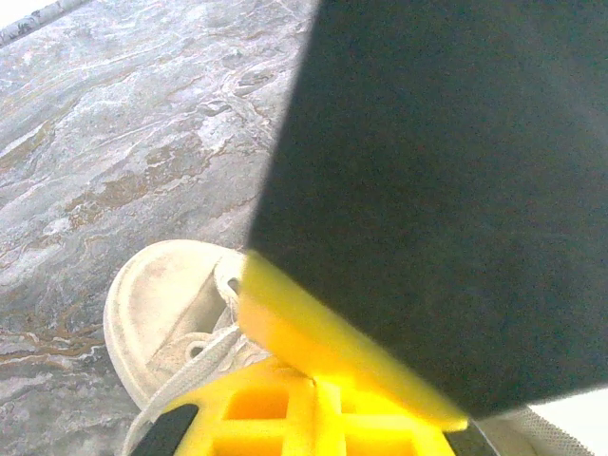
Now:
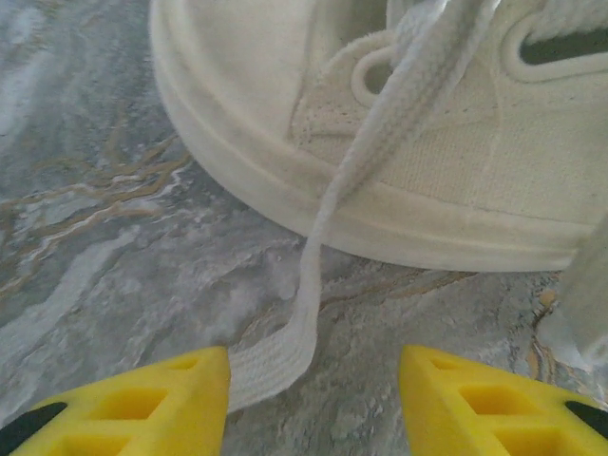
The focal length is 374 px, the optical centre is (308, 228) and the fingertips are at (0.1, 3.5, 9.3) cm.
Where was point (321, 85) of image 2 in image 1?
[170, 347]
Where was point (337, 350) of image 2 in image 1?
out of view
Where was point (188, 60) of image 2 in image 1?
[119, 309]
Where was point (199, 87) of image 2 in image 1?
[119, 324]
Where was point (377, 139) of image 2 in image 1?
[179, 385]
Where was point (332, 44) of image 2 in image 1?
[189, 326]
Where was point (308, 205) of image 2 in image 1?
[144, 400]
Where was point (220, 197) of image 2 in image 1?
[112, 373]
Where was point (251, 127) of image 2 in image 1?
[133, 353]
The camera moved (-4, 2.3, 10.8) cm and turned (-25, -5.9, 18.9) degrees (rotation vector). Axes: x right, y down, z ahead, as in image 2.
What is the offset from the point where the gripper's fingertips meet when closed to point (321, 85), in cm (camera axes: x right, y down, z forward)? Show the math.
Match in image 1: (170, 347)
Lens distortion: small
Without the rotation = (170, 347) rotated by (25, 5.9, -18.9) degrees = (235, 210)
Shift in y = 210 - 85 = 125 px
Pixels from centre = 210 - 228 = -18 px
Depth = (focal length · move down - pixels from centre · move ahead) / shift = (374 · 2.3 - (-18) · 10.8) / 125 = (860.2 - (-194.4)) / 125 = 1054.6 / 125 = 8.4 cm
Right of the camera = (x - centre x) · depth / focal length = (321 - 308) · 8.4 / 374 = 0.3 cm
Down from the camera = (y - centre y) · depth / focal length = (85 - 228) · 8.4 / 374 = -3.2 cm
Offset = (right, down, depth) - fingertips = (0.3, -3.2, 8.4) - (0.1, 3.5, 9.3) = (0.2, -6.7, -0.9) cm
Between the fingers? no
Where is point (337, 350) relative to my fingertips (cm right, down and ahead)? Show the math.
Match in image 1: out of view, so can't triangulate
Depth by eye ≈ 12.2 cm
Right of the camera = (x - centre x) · depth / focal length = (337 - 308) · 12.2 / 374 = 0.9 cm
Down from the camera = (y - centre y) · depth / focal length = (350 - 228) · 12.2 / 374 = 4.0 cm
Offset = (right, down, depth) - fingertips = (0.9, 4.0, 12.2) - (0.1, 3.5, 9.3) = (0.8, 0.5, 2.9) cm
Between the fingers? no
